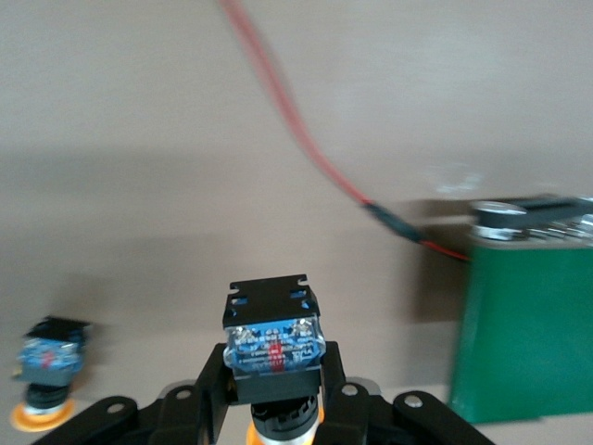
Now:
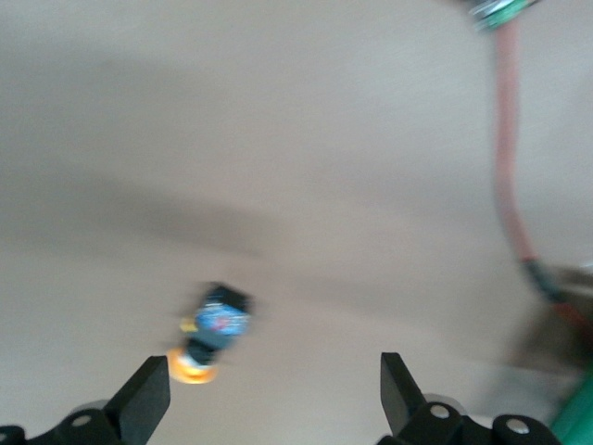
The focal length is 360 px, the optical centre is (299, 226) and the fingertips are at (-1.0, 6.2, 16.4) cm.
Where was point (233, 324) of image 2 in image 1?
[61, 355]
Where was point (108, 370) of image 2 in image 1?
out of view
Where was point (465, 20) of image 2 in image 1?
out of view
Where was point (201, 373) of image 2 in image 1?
[50, 417]
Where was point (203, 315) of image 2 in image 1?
[25, 354]
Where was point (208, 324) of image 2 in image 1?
[35, 361]
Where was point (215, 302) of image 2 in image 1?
[31, 338]
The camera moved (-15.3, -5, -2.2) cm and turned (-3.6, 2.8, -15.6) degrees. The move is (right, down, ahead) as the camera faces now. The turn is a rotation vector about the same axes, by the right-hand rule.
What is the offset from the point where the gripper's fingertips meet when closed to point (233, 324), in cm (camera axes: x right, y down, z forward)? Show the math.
In image 1: (61, 355)
Lens distortion: small
Corrected for the turn = (61, 355) rotated by (3.6, -2.8, 15.6) degrees = (15, 262)
Parallax in x = 15 - 233 = -218 px
Pixels from centre = 15 - 299 = -284 px
Depth = (focal length * move right - pixels from centre * move ahead) / parallax = (360 * (-15.3) - (-284) * (-2.2)) / (-218) = (-5508 - 624.8) / (-218) = -6132.8 / (-218) = 28.1 cm
Right of the camera = (x - centre x) * depth / focal length = (233 - 299) * 28.1 / 360 = -5.2 cm
Down from the camera = (y - centre y) * depth / focal length = (324 - 226) * 28.1 / 360 = 7.6 cm
Offset = (right, down, depth) - fingertips = (-5.2, 7.6, 28.1) - (-1.0, 6.2, 16.4) = (-4.2, 1.4, 11.7) cm
Between the fingers? no
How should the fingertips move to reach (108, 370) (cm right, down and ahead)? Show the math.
In image 1: out of view, so can't triangulate
Depth by eye ~ 32.2 cm
Right of the camera ~ -17.2 cm
Down from the camera ~ 13.0 cm
Offset = (right, down, depth) - fingertips = (-17.2, 13.0, 32.2) - (-1.0, 6.2, 16.4) = (-16.2, 6.8, 15.8) cm
Between the fingers? no
